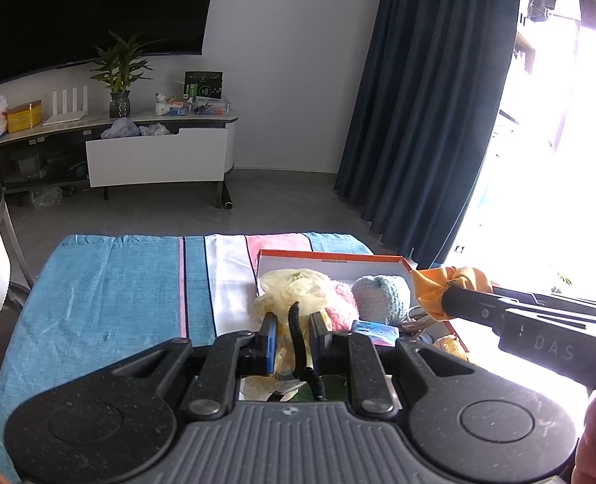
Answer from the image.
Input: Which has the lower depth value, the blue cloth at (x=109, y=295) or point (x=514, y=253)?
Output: The blue cloth at (x=109, y=295)
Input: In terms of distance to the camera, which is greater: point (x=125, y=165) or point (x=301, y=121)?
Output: Point (x=301, y=121)
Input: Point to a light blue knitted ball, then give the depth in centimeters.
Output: (x=381, y=298), 33.4 centimeters
